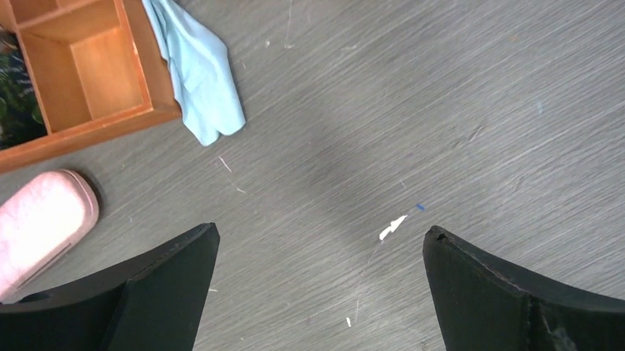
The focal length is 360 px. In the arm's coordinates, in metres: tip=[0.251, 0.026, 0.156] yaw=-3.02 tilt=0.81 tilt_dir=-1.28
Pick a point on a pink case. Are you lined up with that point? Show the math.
Pink case: pixel (46, 216)
Spot straight below the gripper: (351, 199)
Error right in the image: about -0.251 m
Error up in the image: about -0.016 m
Image right, in the arm's axes = (cos(yaw), sin(yaw)) = (cos(-3.02), sin(-3.02)) = (-0.993, -0.121)
Image up, in the arm's axes = (-sin(yaw), cos(yaw)) = (0.121, -0.993)
Move = error right * image right + error up * image up = -0.251 * (-0.993, -0.121) + (-0.016) * (0.121, -0.993) = (0.247, 0.046) m
New position = tip + move = (0.251, 0.026) + (0.247, 0.046) = (0.498, 0.072) m
Length of the move = sqrt(0.247^2 + 0.046^2) = 0.251 m
Lined up (within 0.02 m)? 0.251 >= 0.02, so no
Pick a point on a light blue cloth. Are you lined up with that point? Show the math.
Light blue cloth: pixel (192, 49)
Spot straight below the gripper: (351, 199)
Error right in the image: about -0.126 m
Error up in the image: about 0.120 m
Image right, in the arm's axes = (cos(yaw), sin(yaw)) = (cos(-3.02), sin(-3.02)) = (-0.993, -0.121)
Image up, in the arm's axes = (-sin(yaw), cos(yaw)) = (0.121, -0.993)
Move = error right * image right + error up * image up = -0.126 * (-0.993, -0.121) + 0.120 * (0.121, -0.993) = (0.140, -0.104) m
New position = tip + move = (0.251, 0.026) + (0.140, -0.104) = (0.391, -0.078) m
Length of the move = sqrt(0.140^2 + (-0.104)^2) = 0.174 m
Lined up (within 0.02 m)? 0.174 >= 0.02, so no
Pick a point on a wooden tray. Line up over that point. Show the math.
Wooden tray: pixel (80, 26)
Spot straight below the gripper: (351, 199)
Error right in the image: about -0.217 m
Error up in the image: about 0.139 m
Image right, in the arm's axes = (cos(yaw), sin(yaw)) = (cos(-3.02), sin(-3.02)) = (-0.993, -0.121)
Image up, in the arm's axes = (-sin(yaw), cos(yaw)) = (0.121, -0.993)
Move = error right * image right + error up * image up = -0.217 * (-0.993, -0.121) + 0.139 * (0.121, -0.993) = (0.232, -0.112) m
New position = tip + move = (0.251, 0.026) + (0.232, -0.112) = (0.483, -0.086) m
Length of the move = sqrt(0.232^2 + (-0.112)^2) = 0.258 m
Lined up before moving (within 0.02 m)? 0.258 >= 0.02, so no
